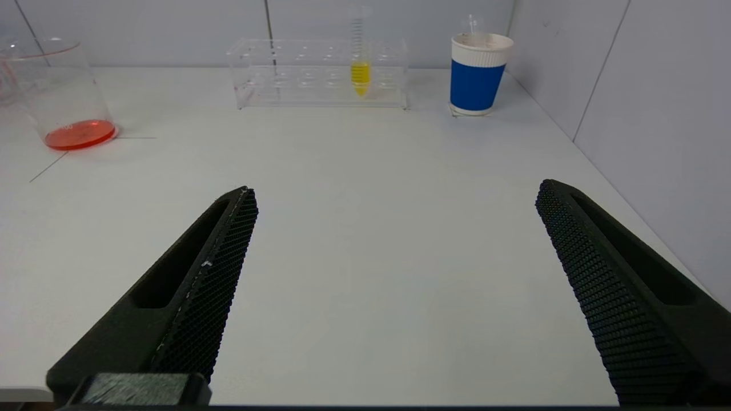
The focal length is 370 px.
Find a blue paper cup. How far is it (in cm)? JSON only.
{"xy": [481, 49], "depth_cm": 44.1}
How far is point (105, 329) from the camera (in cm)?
7.1
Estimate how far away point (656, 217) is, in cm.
32.0
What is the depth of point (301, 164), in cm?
40.2
